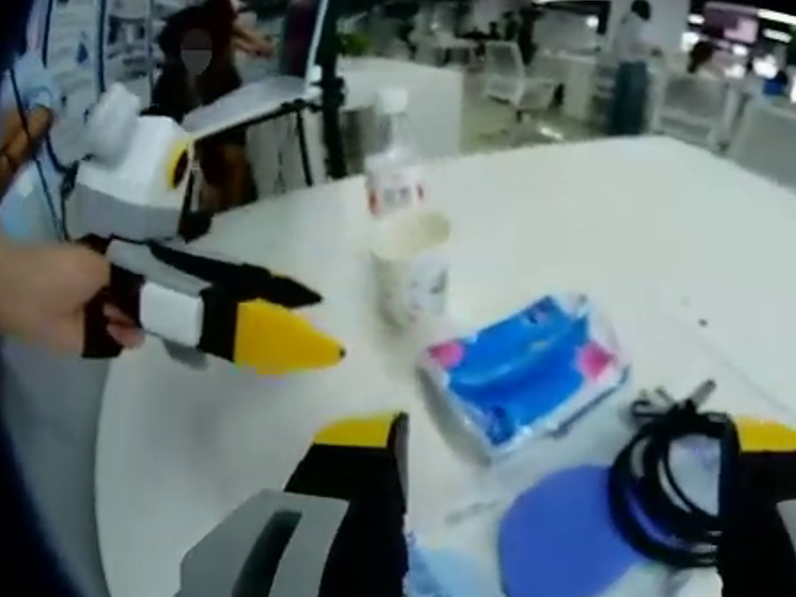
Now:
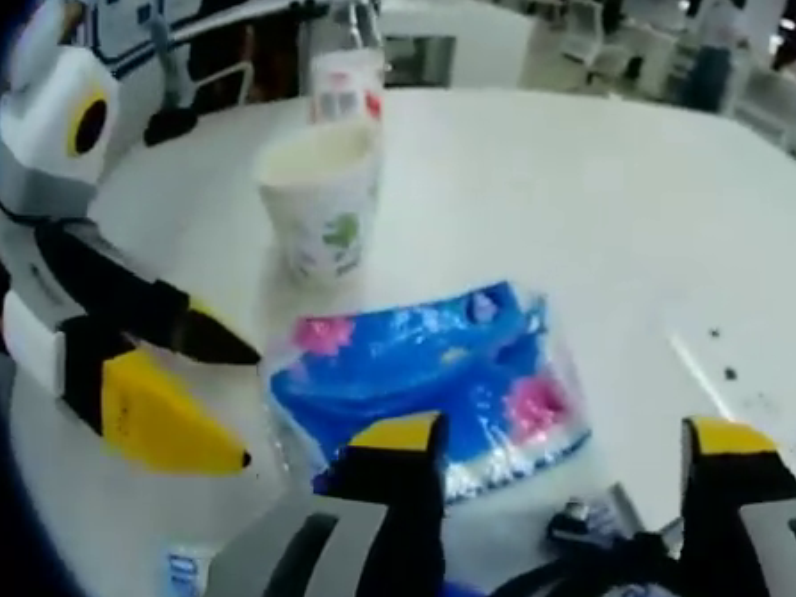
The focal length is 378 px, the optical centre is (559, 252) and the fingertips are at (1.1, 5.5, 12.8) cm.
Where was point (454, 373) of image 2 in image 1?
[542, 355]
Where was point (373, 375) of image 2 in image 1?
[488, 367]
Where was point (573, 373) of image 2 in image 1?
[613, 336]
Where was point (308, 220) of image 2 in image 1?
[420, 279]
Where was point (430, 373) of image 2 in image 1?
[523, 358]
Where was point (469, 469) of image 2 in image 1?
[569, 403]
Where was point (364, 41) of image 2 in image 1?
[398, 143]
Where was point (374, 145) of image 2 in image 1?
[451, 222]
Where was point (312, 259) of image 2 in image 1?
[420, 306]
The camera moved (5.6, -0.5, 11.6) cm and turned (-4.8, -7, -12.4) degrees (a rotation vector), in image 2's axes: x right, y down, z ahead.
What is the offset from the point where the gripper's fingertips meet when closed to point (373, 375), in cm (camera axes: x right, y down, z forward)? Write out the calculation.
In image 1: (488, 367)
Lens distortion: too large to triangulate
Estimated depth: about 14.4 cm
Right of the camera: about -8.1 cm
Down from the camera: about 5.3 cm
Offset = (right, down, depth) - fingertips = (-8.1, 5.3, 14.4) - (1.1, 5.5, 12.8) = (-9.2, -0.2, 1.6) cm
Between the fingers? no
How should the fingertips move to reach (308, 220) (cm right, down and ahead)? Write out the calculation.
In image 1: (420, 279)
Lens distortion: too large to triangulate
Estimated depth: about 15.5 cm
Right of the camera: about -12.3 cm
Down from the camera: about -1.6 cm
Offset = (right, down, depth) - fingertips = (-12.3, -1.6, 15.5) - (1.1, 5.5, 12.8) = (-13.4, -7.1, 2.7) cm
Between the fingers? no
